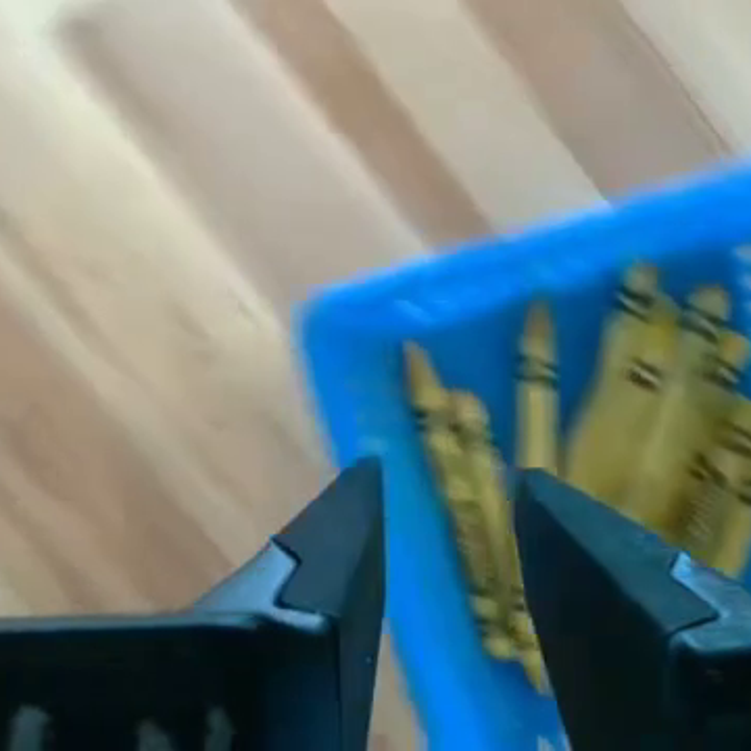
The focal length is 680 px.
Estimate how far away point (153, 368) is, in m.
0.191
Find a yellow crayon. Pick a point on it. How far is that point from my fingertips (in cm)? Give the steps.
Where the fingertips would meet: at (468, 491), depth ≈ 10.9 cm
Yellow crayon: at (428, 397), depth ≈ 17.4 cm
Ahead = object depth − fingertip depth = 17.4 − 10.9 = 6.5 cm
Right of the fingertips ≈ -0.4 cm
Down from the fingertips ≈ -1.3 cm
Distance = √(ahead² + right² + down²) = √(6.5² + (-0.4)² + (-1.3)²) = 6.6 cm
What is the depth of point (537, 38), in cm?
17.0
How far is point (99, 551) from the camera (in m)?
0.202
